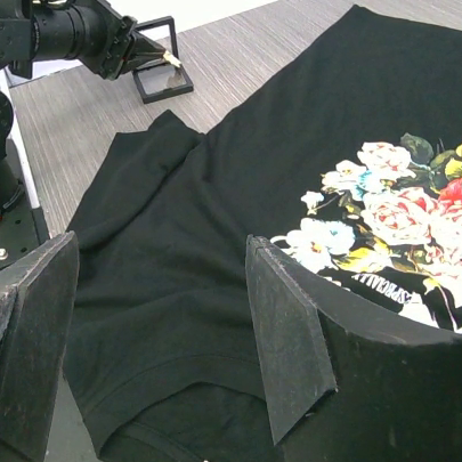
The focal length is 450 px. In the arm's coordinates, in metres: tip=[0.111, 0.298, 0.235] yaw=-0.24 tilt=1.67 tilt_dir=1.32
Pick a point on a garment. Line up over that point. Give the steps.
Garment: pixel (315, 165)
Where the gripper would land: (210, 448)
Offset right in the picture ≈ 0.125 m
Offset up in the picture ≈ 0.259 m
Picture right, in the arm's axes = (cos(yaw), sin(yaw)) = (cos(-0.24), sin(-0.24)) = (0.971, -0.238)
Picture up, in the arm's axes = (-sin(yaw), cos(yaw)) = (0.238, 0.971)
Move = offset right * picture right + offset up * picture up = 0.125 * (0.971, -0.238) + 0.259 * (0.238, 0.971) = (0.183, 0.222) m
Goal = tip + move = (0.111, 0.298) + (0.183, 0.222) = (0.294, 0.520) m
Length of the move = sqrt(0.183^2 + 0.222^2) = 0.288 m
Lined up to begin with (within 0.02 m)? 0.288 >= 0.02, so no
